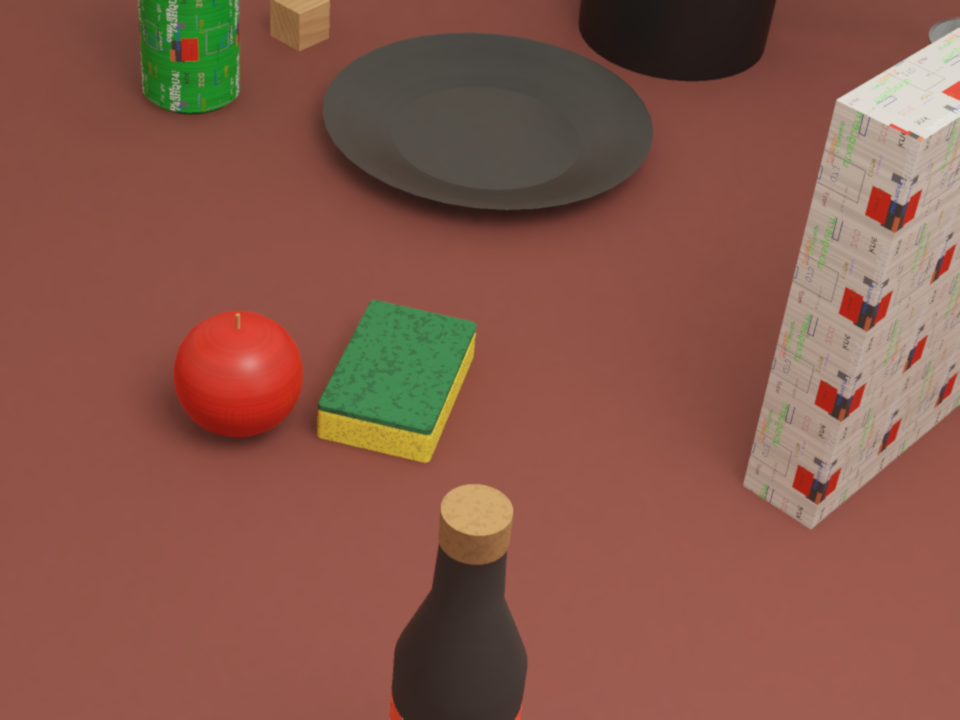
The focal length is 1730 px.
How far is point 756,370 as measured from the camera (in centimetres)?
116.5

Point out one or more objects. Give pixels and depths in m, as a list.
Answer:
- bottle (464, 621): 0.733 m
- plate (487, 121): 1.374 m

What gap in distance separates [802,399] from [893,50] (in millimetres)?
622

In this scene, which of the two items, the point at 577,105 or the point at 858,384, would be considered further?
the point at 577,105

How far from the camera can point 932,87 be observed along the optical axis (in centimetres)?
91.5

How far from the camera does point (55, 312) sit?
115.4 cm

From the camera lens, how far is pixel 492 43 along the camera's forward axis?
1.438 m

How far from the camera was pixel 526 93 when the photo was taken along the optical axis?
55.55 inches

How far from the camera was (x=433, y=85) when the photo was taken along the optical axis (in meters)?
1.406

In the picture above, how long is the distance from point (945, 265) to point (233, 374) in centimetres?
42.0

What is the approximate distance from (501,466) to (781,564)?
0.181 metres

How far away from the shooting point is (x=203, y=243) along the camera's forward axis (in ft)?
4.023

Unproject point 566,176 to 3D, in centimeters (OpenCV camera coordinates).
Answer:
(6.6, -14.0, 131.8)

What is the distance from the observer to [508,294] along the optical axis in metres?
1.208

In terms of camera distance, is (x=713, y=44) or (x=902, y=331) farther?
(x=713, y=44)

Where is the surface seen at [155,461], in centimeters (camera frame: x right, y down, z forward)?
(-19.8, 6.2, 105.2)

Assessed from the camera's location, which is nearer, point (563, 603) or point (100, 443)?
point (563, 603)
